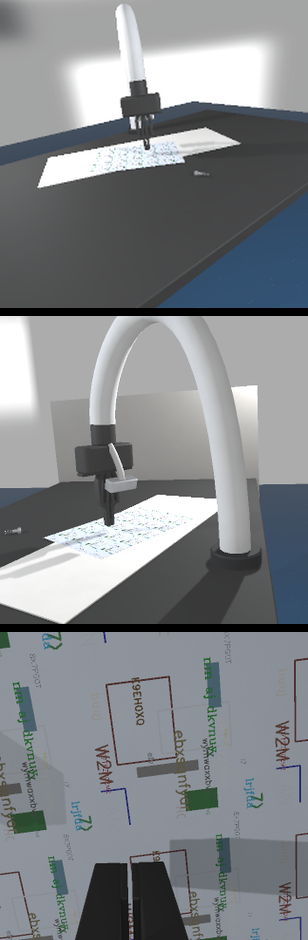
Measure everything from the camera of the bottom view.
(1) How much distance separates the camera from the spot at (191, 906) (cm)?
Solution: approx. 12.3 cm
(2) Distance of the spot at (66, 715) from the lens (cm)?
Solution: approx. 10.3 cm
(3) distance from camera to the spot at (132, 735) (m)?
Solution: approx. 0.106 m
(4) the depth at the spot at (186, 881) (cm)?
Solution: approx. 12.0 cm
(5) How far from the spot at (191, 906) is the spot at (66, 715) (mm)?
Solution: approx. 71 mm
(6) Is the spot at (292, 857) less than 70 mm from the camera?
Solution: nope
